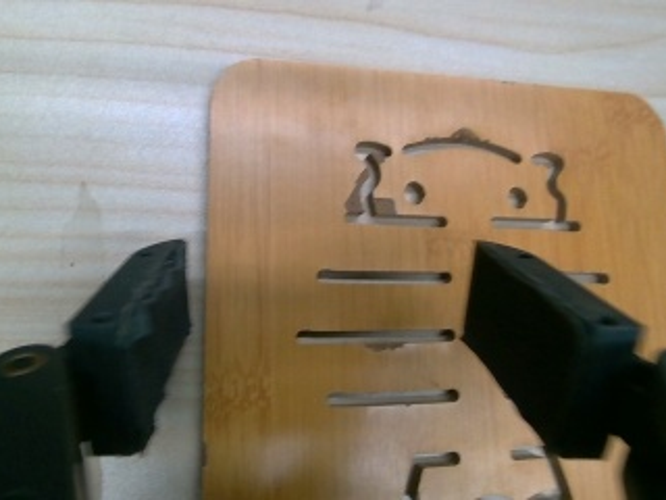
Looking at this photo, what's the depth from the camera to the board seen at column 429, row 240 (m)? 0.127 m
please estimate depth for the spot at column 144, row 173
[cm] 11.1 cm
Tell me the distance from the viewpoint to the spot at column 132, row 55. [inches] 4.5 in
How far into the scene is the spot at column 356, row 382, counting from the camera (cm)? 11.5 cm
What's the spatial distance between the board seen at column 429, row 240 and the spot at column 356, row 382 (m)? 0.043 m
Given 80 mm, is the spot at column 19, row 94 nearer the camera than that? no
